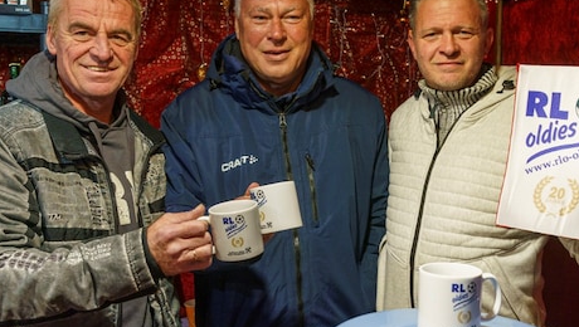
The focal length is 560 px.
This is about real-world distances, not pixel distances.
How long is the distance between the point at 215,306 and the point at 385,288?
548mm

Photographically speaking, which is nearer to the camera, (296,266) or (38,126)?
(38,126)

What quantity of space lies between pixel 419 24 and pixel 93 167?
1.07m

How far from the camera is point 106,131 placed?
1.67m

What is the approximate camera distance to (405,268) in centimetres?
168

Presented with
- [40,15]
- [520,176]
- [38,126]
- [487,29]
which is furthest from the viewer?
[40,15]

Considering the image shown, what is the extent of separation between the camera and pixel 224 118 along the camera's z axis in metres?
1.86

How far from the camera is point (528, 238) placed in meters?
1.58

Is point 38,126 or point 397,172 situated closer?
point 38,126

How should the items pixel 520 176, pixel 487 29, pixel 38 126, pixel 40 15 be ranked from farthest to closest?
pixel 40 15 > pixel 487 29 > pixel 38 126 > pixel 520 176

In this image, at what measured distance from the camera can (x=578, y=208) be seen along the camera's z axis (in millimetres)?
1174

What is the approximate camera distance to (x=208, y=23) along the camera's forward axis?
3479mm

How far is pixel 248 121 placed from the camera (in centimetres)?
185

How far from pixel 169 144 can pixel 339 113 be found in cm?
58

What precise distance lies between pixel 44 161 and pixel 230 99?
648 millimetres

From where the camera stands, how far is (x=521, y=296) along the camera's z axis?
1553 mm

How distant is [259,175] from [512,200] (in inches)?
31.8

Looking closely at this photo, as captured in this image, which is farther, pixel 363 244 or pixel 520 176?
pixel 363 244

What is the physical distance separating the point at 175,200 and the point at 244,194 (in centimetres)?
22

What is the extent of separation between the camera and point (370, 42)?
3798 mm

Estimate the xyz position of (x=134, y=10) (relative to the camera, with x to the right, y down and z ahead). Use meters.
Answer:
(-0.46, -0.45, 1.67)

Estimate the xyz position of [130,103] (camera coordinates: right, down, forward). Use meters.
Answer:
(-0.94, -0.35, 3.37)

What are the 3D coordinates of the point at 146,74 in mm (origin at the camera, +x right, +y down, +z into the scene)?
(-850, -530, 3386)
